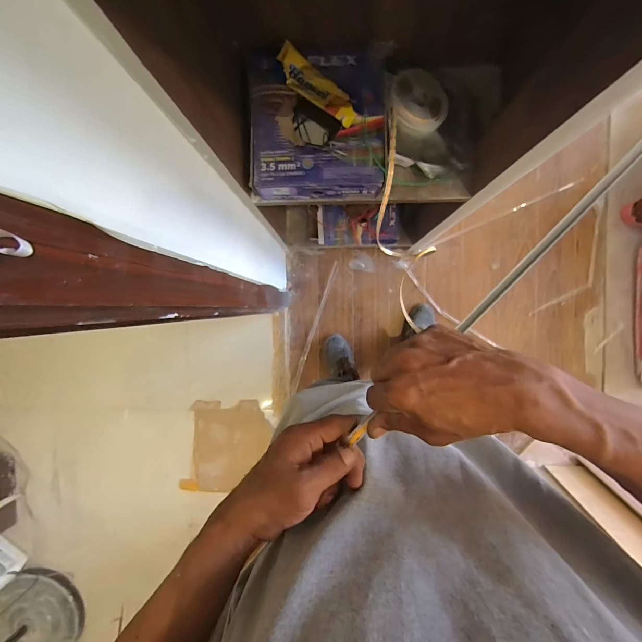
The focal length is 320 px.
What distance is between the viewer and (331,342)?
124.4 cm

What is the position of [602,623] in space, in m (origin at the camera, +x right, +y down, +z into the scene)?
(0.160, 0.172, 0.180)

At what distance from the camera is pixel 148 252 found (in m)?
0.33

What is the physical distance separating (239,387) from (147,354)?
1.418 ft

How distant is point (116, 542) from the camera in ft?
4.56

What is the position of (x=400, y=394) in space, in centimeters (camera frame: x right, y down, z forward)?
(6.1, 5.5, 23.9)

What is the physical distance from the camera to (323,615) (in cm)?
19.9

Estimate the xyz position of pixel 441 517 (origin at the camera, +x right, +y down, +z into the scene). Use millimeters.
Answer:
(102, 167, 269)

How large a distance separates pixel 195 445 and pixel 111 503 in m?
0.50

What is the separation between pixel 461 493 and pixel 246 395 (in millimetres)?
1210

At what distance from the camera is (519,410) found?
0.22 meters

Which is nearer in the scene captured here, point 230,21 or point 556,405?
point 556,405

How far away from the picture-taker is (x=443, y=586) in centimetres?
20.9

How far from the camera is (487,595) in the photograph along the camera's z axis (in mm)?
199

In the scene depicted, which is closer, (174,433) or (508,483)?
(508,483)

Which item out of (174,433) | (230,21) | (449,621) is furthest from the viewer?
(174,433)

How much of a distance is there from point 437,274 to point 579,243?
0.55 metres

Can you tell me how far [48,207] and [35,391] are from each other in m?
1.59

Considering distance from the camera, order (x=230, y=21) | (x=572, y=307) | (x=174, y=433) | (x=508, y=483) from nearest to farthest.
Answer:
(x=508, y=483) → (x=230, y=21) → (x=572, y=307) → (x=174, y=433)

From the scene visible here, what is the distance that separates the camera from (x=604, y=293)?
1211mm

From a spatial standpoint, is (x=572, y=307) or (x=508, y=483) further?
(x=572, y=307)

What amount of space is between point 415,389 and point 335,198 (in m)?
0.55

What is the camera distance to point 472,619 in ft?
0.61
